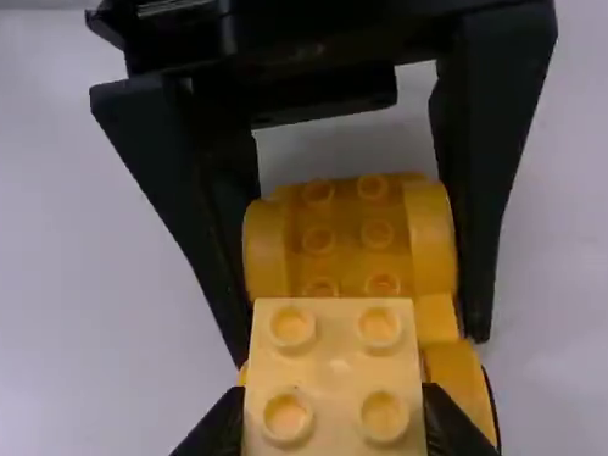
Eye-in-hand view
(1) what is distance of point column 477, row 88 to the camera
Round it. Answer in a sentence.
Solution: From the lens, point column 477, row 88 is about 10 cm away.
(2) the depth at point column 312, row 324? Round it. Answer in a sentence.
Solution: The estimated depth of point column 312, row 324 from the camera is 9 cm.
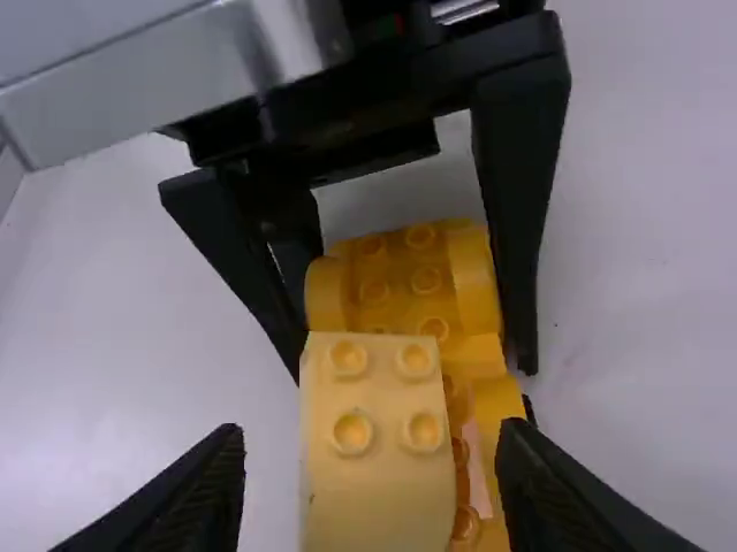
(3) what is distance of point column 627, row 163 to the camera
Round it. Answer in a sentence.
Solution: From the lens, point column 627, row 163 is about 16 cm away.
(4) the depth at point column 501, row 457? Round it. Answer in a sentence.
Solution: The estimated depth of point column 501, row 457 from the camera is 9 cm.
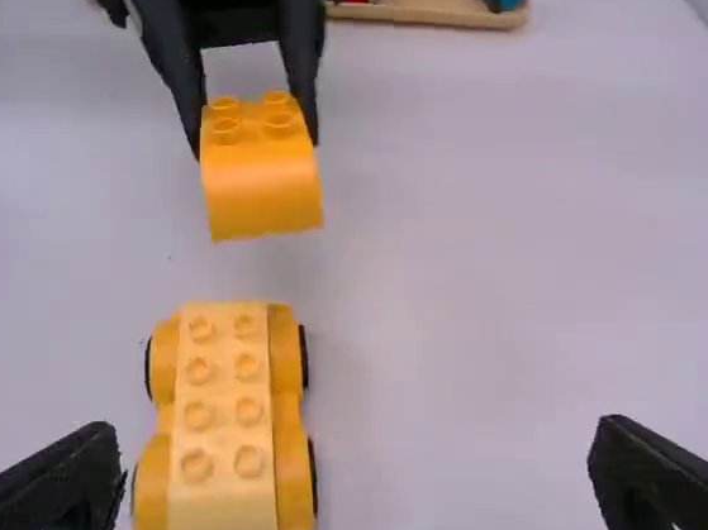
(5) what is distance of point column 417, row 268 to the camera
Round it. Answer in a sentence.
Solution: From the lens, point column 417, row 268 is about 26 cm away.
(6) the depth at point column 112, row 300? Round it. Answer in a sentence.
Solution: The estimated depth of point column 112, row 300 from the camera is 23 cm.
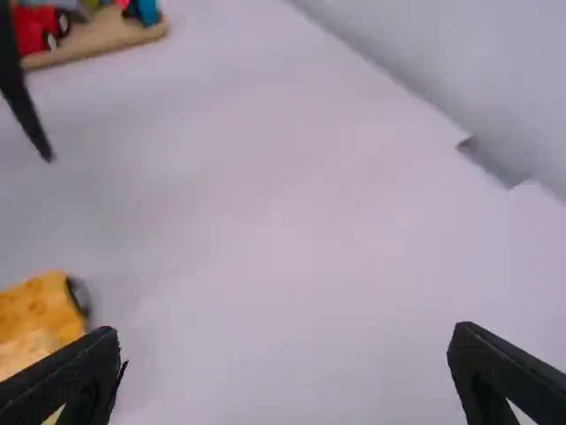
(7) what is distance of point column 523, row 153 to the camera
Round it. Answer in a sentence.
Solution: From the lens, point column 523, row 153 is about 33 cm away.
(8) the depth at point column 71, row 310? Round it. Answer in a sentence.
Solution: The estimated depth of point column 71, row 310 from the camera is 20 cm.
